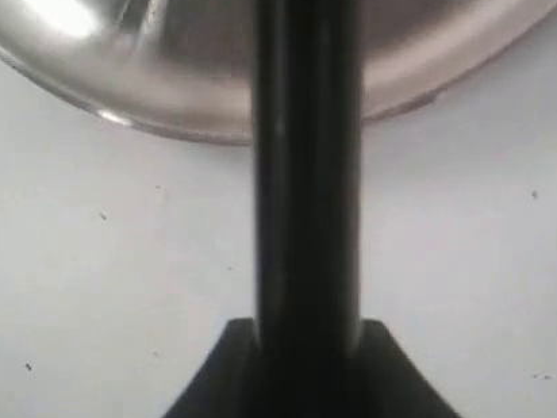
<question>Tell me the distance between the camera and point (49,137). (in cm) No need to be exact. Answer in JSON.</question>
<answer>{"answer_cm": 24}</answer>
<question>Depth reading at point (12,10), in cm? No need to be exact. Answer in JSON.</question>
<answer>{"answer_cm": 22}</answer>
<question>Check: point (127,332) nearer than 10 cm to camera? Answer in JSON.</question>
<answer>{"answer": false}</answer>
<question>How far away does point (120,183) sit from the point where this was shot, in cm? No need to be exact. Answer in JSON.</question>
<answer>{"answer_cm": 24}</answer>
<question>Tell me if point (129,2) is beyond 48 cm from the camera. Answer in JSON.</question>
<answer>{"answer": false}</answer>
<question>Is it point (127,176) or point (429,53) that's farther from the camera? Answer in JSON.</question>
<answer>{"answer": "point (127,176)"}</answer>
